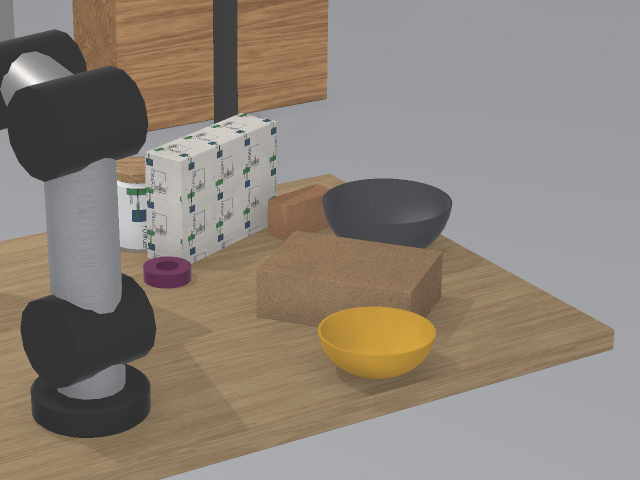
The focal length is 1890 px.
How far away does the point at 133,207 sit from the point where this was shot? ~8.3 feet
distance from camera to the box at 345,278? ~7.6 feet
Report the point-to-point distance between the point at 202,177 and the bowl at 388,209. ~1.0 feet
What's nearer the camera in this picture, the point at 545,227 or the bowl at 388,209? The bowl at 388,209
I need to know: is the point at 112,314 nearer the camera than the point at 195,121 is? Yes
